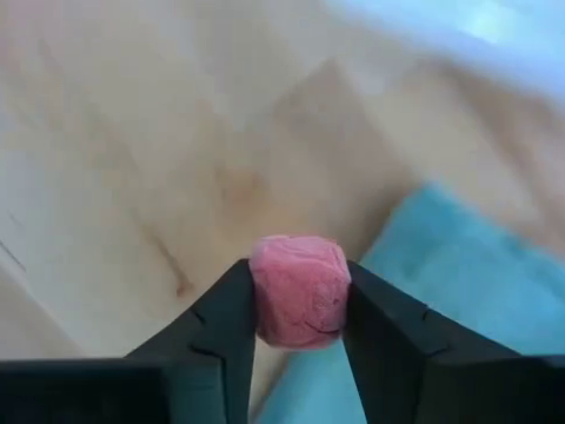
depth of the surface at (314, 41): 13.7 cm
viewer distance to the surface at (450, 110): 14.7 cm
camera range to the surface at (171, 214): 13.6 cm
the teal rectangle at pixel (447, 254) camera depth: 13.7 cm
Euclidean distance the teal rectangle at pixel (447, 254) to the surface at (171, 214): 9.9 cm
